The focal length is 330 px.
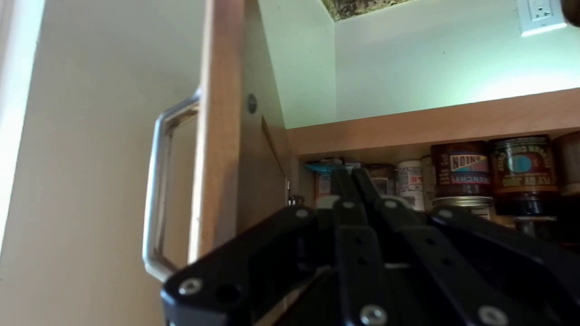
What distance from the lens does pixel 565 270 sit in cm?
9.3

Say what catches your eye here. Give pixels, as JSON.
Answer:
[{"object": "door", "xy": [260, 181]}]

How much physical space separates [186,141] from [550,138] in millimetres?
407

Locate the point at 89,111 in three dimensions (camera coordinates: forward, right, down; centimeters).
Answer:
(25.7, -15.6, -4.0)

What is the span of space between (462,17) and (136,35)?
2.218 feet

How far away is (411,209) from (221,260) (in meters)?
0.074

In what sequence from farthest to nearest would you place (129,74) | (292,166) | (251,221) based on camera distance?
1. (292,166)
2. (129,74)
3. (251,221)

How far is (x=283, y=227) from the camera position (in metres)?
0.112

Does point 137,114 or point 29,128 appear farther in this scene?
point 137,114

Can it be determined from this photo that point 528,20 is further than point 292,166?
Yes

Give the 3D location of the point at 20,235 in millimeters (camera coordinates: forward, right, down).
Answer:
(211, -172, 45)

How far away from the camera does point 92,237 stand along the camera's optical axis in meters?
0.251

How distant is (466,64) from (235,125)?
706 mm

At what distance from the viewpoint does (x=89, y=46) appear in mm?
262

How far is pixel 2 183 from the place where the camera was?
21.4 centimetres

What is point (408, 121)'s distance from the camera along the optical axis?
0.408 m

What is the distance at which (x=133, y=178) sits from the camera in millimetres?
286

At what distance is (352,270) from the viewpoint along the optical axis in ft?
0.277
